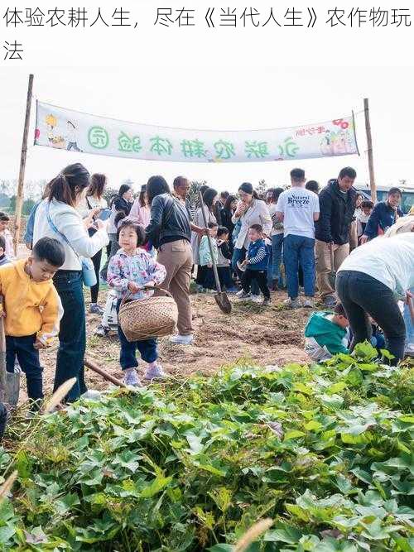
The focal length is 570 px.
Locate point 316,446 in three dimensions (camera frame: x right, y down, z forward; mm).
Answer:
(384, 596, 2002)

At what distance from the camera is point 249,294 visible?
8.71 meters

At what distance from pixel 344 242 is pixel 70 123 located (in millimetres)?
4517

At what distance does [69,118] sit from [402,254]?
648cm

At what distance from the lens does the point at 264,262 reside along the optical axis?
311 inches

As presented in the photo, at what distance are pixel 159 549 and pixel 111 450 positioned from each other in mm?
481

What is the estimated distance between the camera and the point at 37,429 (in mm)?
2330

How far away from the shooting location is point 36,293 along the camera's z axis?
3.48 m

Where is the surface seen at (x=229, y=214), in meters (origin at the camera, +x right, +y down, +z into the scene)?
(0.39, -1.05, 9.85)

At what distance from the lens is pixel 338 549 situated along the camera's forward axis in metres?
1.41

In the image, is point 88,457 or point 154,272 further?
point 154,272

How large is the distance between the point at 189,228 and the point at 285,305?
272 centimetres

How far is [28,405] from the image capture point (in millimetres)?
2672

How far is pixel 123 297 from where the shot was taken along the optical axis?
4.58 m

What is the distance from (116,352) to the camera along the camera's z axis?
574 cm

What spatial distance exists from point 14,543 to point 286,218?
638 cm

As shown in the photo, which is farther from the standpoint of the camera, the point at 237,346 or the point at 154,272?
the point at 237,346

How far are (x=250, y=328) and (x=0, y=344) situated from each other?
417 centimetres

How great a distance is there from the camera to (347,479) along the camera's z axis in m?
1.82

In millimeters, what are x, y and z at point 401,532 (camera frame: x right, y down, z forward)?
(533, 701, 1564)

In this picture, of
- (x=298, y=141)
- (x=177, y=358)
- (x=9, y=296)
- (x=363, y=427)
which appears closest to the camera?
(x=363, y=427)

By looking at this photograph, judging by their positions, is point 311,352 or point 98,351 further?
point 98,351

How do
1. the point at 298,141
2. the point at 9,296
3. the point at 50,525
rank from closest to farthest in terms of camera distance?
the point at 50,525
the point at 9,296
the point at 298,141
